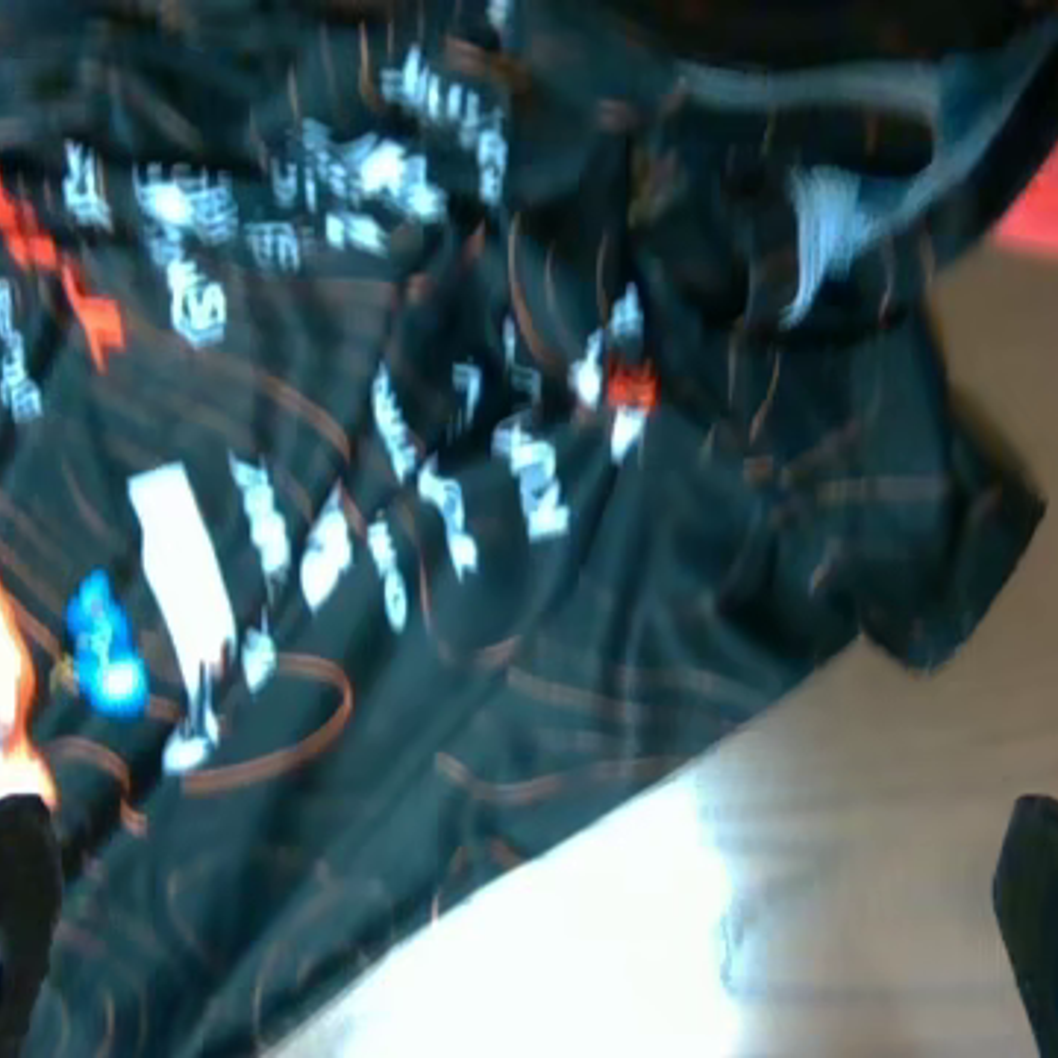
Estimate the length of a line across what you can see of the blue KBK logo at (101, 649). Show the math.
Real span ≈ 4.3 cm
Edges: (79, 586), (125, 716)
Span in the image = √((125 − 79)² + (716 − 586)²) = 138 px
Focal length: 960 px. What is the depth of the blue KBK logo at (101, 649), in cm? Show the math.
Distance = focal length × real span / span in the image = 960 × 4.3 / 138 = 29.9 cm
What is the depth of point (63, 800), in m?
0.301
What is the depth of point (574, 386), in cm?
25.6
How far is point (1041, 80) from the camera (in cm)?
22.5
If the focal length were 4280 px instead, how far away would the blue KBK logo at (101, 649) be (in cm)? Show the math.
Distance = focal length × real span / span in the image = 4280 × 4.3 / 138 = 133.4 cm
